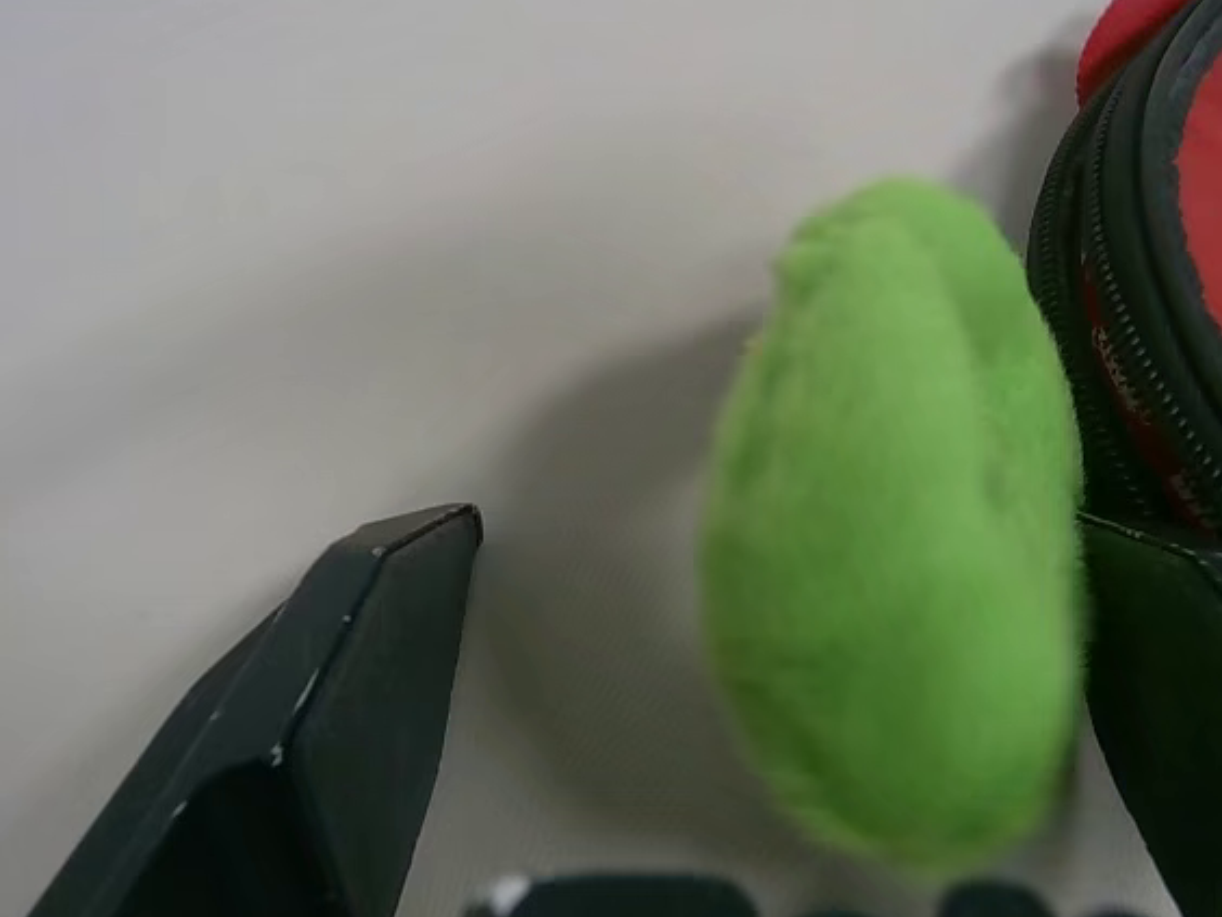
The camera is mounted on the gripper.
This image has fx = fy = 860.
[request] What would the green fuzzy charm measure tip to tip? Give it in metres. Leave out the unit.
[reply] 0.060
